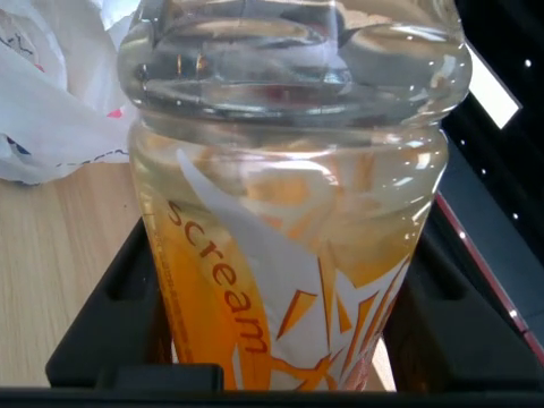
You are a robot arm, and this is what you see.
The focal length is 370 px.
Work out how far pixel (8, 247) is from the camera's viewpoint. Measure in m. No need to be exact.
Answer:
0.19 metres
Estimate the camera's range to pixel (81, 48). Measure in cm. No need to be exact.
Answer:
30 centimetres
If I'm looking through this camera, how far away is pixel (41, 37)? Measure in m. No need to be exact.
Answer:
0.30 metres
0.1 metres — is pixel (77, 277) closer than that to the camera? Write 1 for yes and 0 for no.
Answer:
0
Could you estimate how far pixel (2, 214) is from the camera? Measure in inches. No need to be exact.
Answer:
8 inches
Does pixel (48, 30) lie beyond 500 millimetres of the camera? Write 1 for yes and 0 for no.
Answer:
0
